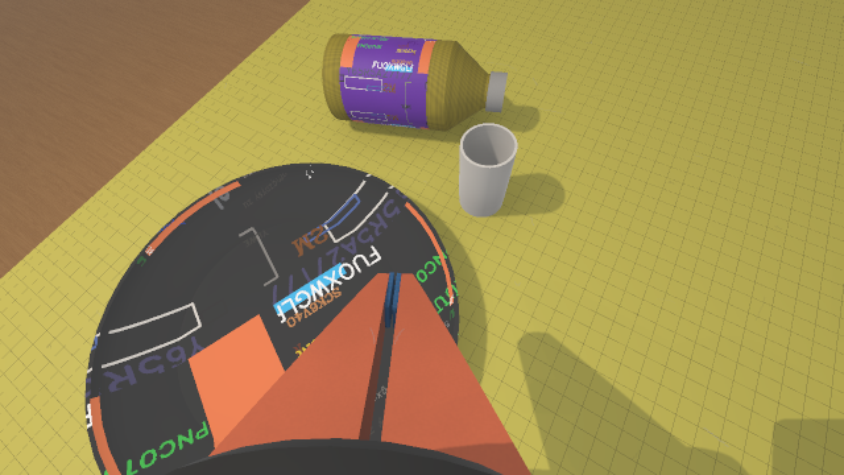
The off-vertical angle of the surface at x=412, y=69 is 59 degrees.
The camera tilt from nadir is 26 degrees.
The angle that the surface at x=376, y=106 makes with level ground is 81 degrees.
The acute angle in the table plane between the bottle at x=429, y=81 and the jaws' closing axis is 12 degrees.
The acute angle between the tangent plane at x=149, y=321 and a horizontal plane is 31 degrees.
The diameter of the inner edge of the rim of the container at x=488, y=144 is 33mm.
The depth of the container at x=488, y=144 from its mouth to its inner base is 62mm.
